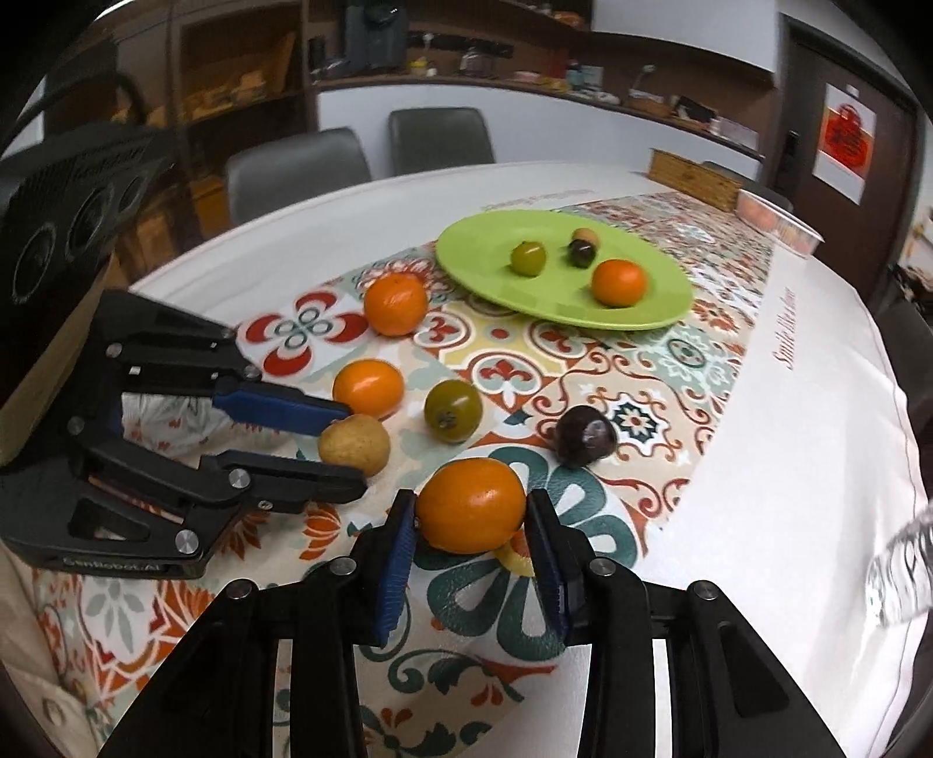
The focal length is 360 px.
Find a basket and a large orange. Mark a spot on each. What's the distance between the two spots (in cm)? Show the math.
Basket: at (694, 180), depth ≈ 67.3 cm
Large orange: at (471, 506), depth ≈ 10.8 cm
Gap across the image ≈ 84.3 cm
Depth gap = 67.3 - 10.8 = 56.5 cm
Total distance = sqrt(gap across the image^2 + depth gap^2) = sqrt(84.3^2 + 56.5^2) = 101.5 cm
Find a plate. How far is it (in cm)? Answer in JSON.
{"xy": [474, 248], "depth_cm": 28.9}
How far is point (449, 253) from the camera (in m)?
0.265
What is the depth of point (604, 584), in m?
0.071
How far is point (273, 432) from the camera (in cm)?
16.6
